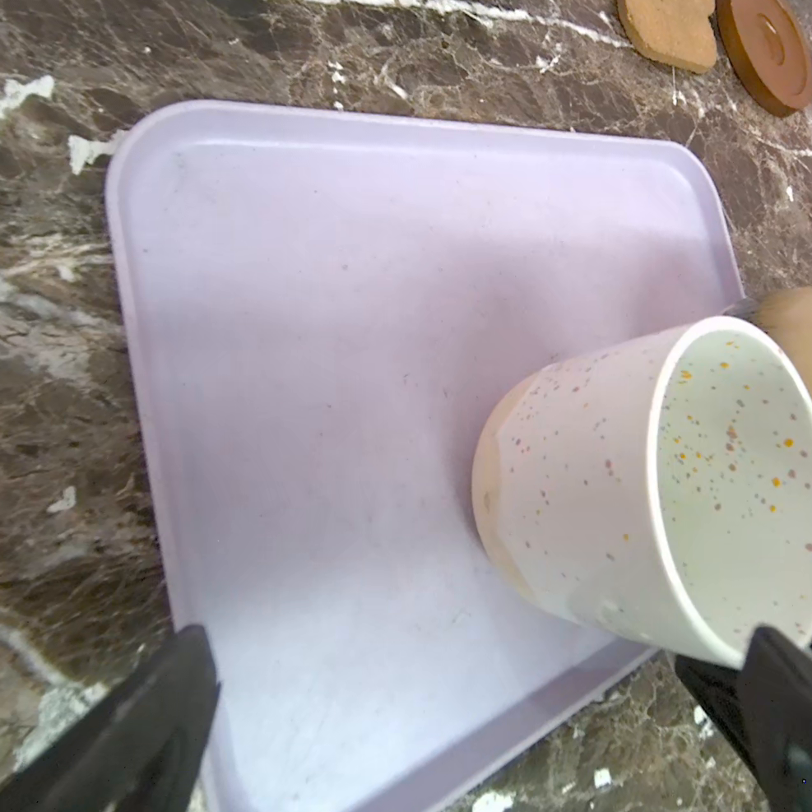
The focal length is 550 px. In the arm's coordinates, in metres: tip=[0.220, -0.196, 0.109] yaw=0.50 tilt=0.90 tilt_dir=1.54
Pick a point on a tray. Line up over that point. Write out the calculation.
Tray: pixel (359, 269)
Going straight down, the gripper lands at: (299, 594)
Gap right in the image ≈ 0.014 m
Gap up in the image ≈ 0.104 m
Image right, in the arm's axes = (cos(yaw), sin(yaw)) = (cos(0.50), sin(0.50)) = (0.878, 0.479)
Image up, in the arm's axes = (-sin(yaw), cos(yaw)) = (-0.479, 0.878)
Move = gap right · image right + gap up · image up = 0.014 · (0.878, 0.479) + 0.104 · (-0.479, 0.878) = (-0.038, 0.098) m
Target = tip + move = (0.220, -0.196) + (-0.038, 0.098) = (0.182, -0.098) m
Distance to move = √((-0.038)² + 0.098²) = 0.105 m
Lined up before the move (within 0.02 m)? 0.105 ≥ 0.02, so no
